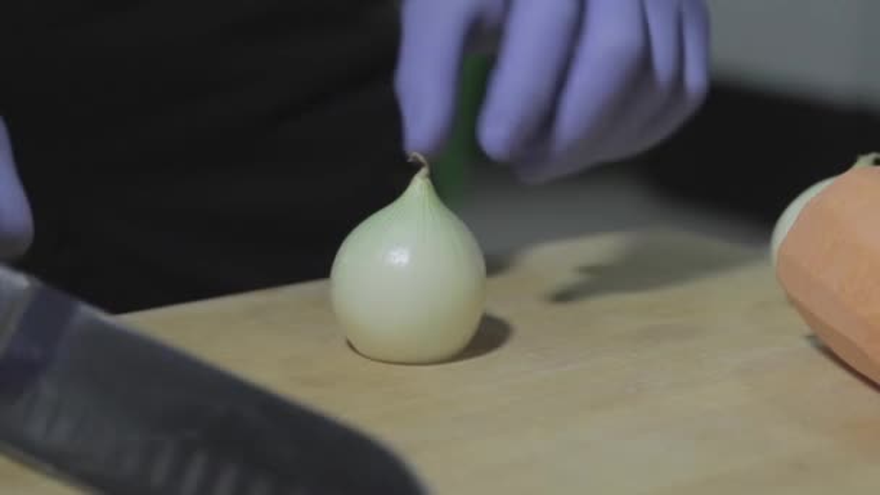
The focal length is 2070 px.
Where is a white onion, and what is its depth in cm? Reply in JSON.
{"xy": [410, 280], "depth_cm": 64.9}
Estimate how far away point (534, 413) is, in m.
0.63
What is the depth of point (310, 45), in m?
0.81
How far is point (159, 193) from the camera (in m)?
0.79
